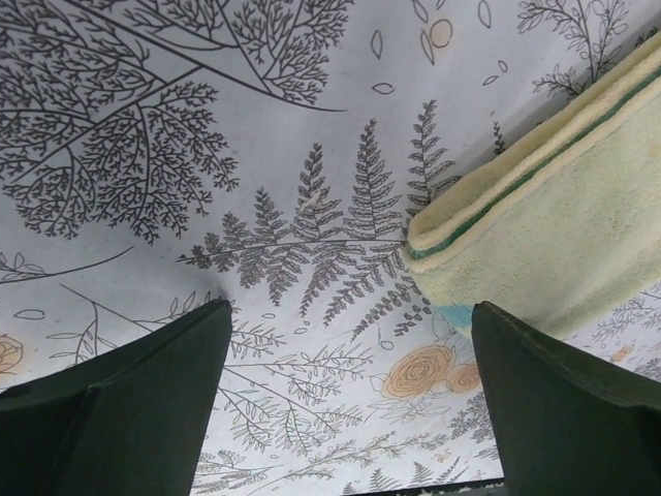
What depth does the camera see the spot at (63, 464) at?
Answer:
68 mm
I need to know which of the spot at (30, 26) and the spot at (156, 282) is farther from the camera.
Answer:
The spot at (156, 282)
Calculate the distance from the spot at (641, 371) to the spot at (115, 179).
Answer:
401 mm
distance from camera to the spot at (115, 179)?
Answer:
117 mm
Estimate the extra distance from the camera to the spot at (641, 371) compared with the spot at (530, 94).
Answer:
199 mm
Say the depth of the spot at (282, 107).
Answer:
120 mm
